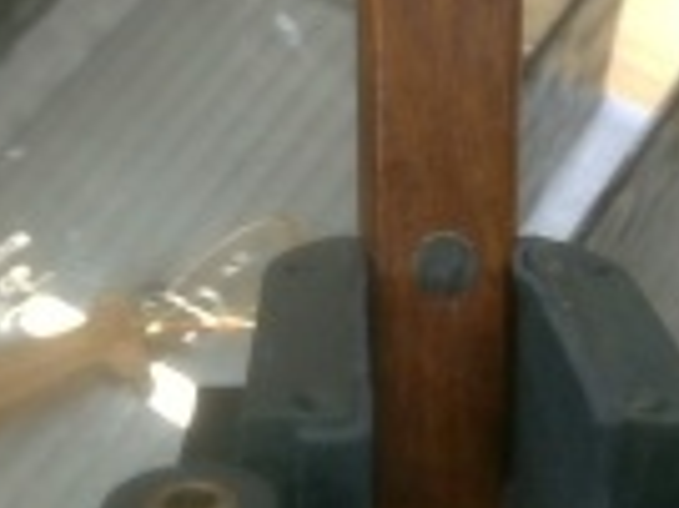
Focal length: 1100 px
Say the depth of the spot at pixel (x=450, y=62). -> around 3.3 inches
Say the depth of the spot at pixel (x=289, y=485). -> around 2.8 inches
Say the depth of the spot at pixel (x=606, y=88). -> around 12.7 inches
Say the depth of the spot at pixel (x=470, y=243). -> around 3.4 inches
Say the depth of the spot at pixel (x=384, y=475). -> around 3.6 inches
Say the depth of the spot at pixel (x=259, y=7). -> around 14.0 inches
